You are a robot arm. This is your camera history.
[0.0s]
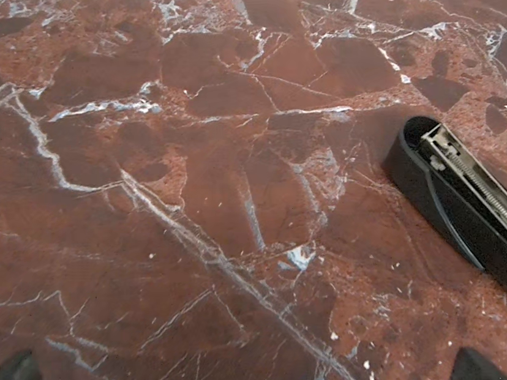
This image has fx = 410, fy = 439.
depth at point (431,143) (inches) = 7
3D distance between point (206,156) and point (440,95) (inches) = 5
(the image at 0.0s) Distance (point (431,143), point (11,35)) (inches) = 9
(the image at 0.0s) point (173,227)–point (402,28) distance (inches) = 7
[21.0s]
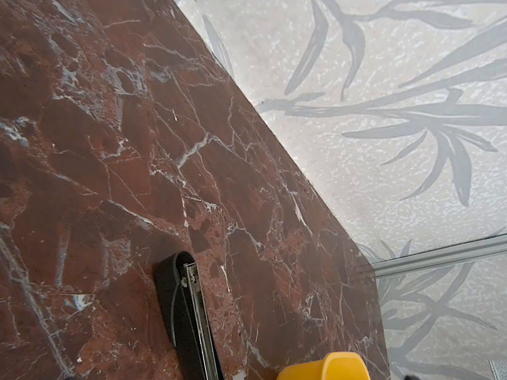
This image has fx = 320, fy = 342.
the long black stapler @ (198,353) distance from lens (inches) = 9
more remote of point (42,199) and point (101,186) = point (101,186)
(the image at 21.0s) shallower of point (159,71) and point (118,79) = point (118,79)
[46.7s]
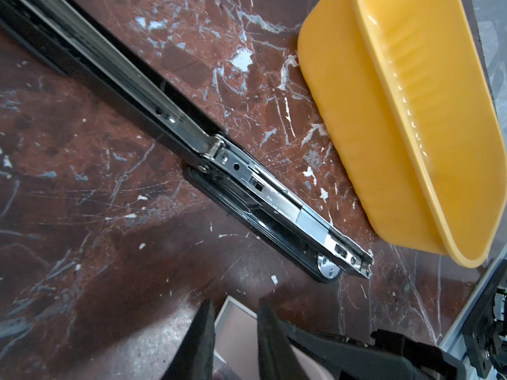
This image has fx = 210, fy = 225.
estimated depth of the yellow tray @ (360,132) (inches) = 7
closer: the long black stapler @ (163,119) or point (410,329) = long black stapler @ (163,119)
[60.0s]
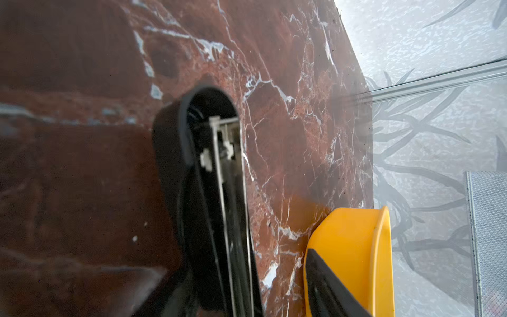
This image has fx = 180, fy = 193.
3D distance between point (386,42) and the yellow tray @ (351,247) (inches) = 20
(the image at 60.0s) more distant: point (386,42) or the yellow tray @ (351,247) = point (386,42)
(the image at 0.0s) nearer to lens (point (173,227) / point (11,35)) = point (173,227)
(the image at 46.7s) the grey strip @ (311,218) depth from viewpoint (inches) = 6
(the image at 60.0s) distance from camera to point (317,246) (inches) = 7
